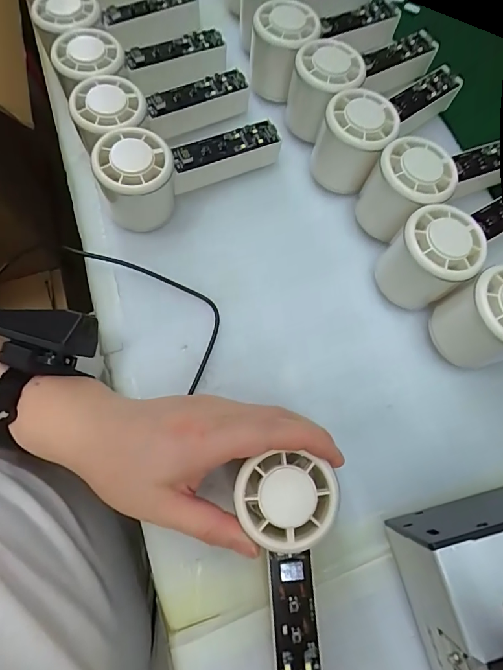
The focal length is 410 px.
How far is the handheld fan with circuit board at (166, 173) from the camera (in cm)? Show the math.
Opposite edges: (90, 163), (279, 154)
True size ≈ 15.1 cm
Size in the image = √((279 − 90)² + (163 − 154)²) = 189 px
Distance = focal length × true size ÷ size in the image = 410 × 15.1 ÷ 189 = 32.8 cm
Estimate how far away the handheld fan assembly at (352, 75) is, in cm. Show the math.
Opposite edges: (285, 122), (427, 32)
True size ≈ 14.9 cm
Size in the image = √((427 − 285)² + (122 − 32)²) = 168 px
Distance = focal length × true size ÷ size in the image = 410 × 14.9 ÷ 168 = 36.4 cm
